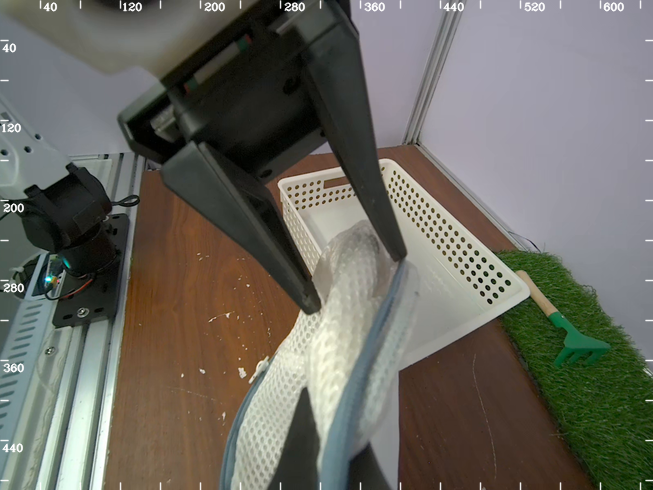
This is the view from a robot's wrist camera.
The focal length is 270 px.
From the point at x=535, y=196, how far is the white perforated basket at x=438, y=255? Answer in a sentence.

The point at x=535, y=196 and the white perforated basket at x=438, y=255 are 9.3 in apart.

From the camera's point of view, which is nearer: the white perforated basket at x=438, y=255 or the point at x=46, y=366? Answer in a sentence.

Comparing the white perforated basket at x=438, y=255 with the point at x=46, y=366, the nearer to the camera is the point at x=46, y=366.

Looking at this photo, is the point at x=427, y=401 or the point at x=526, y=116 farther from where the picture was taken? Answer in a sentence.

Of the two, the point at x=427, y=401 and the point at x=526, y=116, the farther is the point at x=526, y=116.

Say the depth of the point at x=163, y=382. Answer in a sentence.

The point at x=163, y=382 sits 13.1 in from the camera.

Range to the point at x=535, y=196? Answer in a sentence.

By my estimate, the point at x=535, y=196 is 22.0 in from the camera.

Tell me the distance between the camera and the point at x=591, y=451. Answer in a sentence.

The z-distance from the camera to the point at x=591, y=451 is 13.4 in.

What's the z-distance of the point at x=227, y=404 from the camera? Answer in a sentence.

The point at x=227, y=404 sits 12.9 in from the camera.

